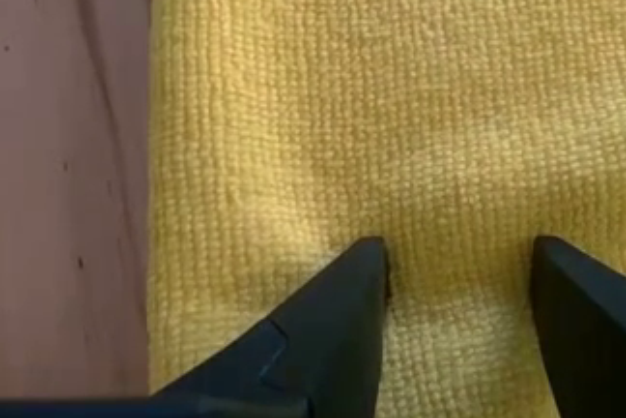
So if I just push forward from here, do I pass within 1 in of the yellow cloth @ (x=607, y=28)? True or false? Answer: False.
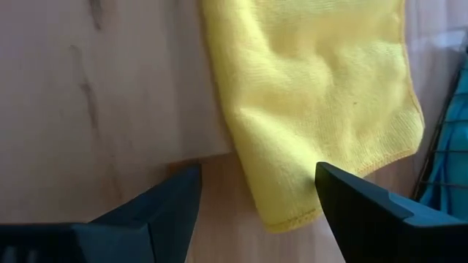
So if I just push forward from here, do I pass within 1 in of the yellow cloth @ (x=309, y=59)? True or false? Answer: False.
